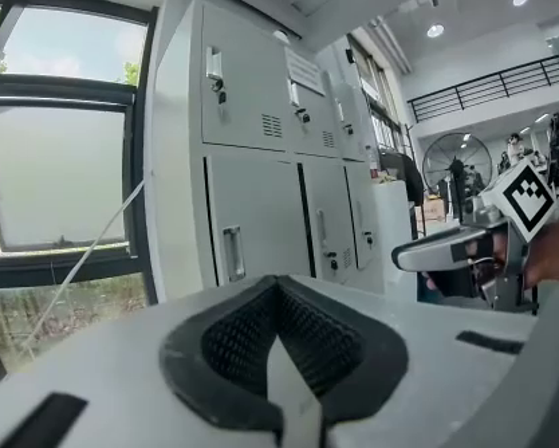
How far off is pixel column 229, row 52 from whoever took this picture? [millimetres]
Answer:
405
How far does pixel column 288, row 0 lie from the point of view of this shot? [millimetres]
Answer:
1058
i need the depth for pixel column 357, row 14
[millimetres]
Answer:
1017
